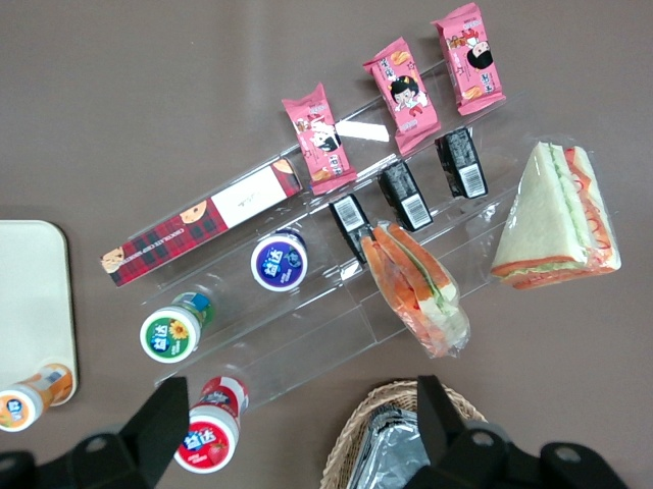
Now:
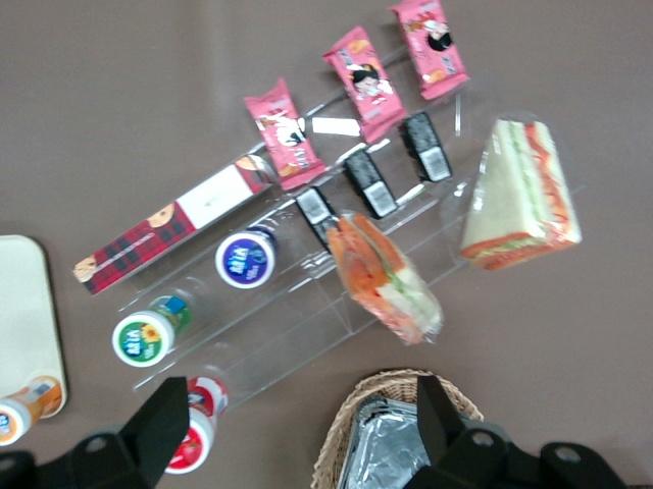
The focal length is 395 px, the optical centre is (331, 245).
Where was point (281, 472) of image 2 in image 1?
[286, 475]
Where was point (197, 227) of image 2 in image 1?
[229, 226]
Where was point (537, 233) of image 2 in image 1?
[580, 258]
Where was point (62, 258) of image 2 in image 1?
[83, 246]
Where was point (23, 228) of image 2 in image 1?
[47, 214]
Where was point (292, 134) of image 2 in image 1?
[326, 140]
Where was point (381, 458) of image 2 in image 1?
[389, 468]
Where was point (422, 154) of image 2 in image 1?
[461, 170]
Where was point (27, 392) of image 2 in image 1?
[39, 379]
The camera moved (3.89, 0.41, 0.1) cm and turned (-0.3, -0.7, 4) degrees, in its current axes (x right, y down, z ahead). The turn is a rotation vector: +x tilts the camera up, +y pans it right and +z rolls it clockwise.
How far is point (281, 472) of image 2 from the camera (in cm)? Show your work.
In image 1: (286, 475)
Lens distortion: small
Without the rotation = (286, 475) rotated by (0.3, 0.7, -4) degrees = (307, 474)
Shift in x = 307 - 281 = 26 px
Pixels from centre = 307 - 331 = -24 px
Depth = (focal length · move right - pixels from centre · move ahead) / shift = (395 · 3.89 - (-24) · 0.1) / 26 = (1536.55 - (-2.4)) / 26 = 1538.95 / 26 = 59.2 cm
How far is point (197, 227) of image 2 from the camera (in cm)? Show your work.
In image 1: (229, 226)
Lens distortion: small
Without the rotation = (229, 226) rotated by (0.3, 0.7, -4) degrees = (233, 231)
Shift in x = 233 - 197 = 36 px
Pixels from centre = 233 - 331 = -98 px
Depth = (focal length · move right - pixels from centre · move ahead) / shift = (395 · 3.89 - (-98) · 0.1) / 36 = (1536.55 - (-9.8)) / 36 = 1546.35 / 36 = 43.0 cm
